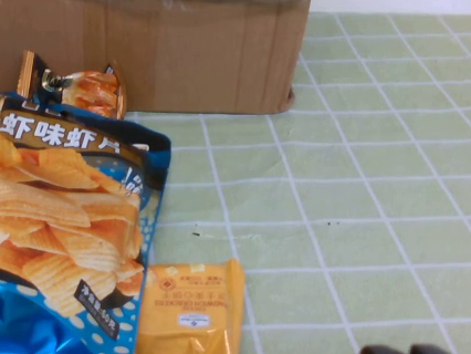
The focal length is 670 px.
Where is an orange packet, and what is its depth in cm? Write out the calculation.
Position in the image: (191, 304)
Edge pixels: (141, 307), (241, 316)
Size in the image = √((241 - 141)² + (316 - 307)²) = 100 px
Physical size ≈ 5.1 cm
Depth = focal length × physical size / size in the image = 670 × 5.1 / 100 = 34.2 cm
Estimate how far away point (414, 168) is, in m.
0.450
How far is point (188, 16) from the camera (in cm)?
44.8
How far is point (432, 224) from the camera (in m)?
0.408
